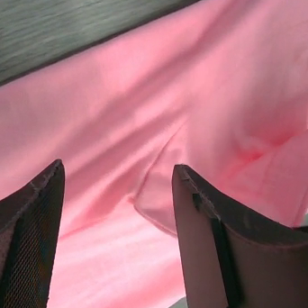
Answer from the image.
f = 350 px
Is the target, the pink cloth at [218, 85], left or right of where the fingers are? Should be right.
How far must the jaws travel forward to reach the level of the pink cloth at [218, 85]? The pink cloth at [218, 85] is 7.2 centimeters ahead.
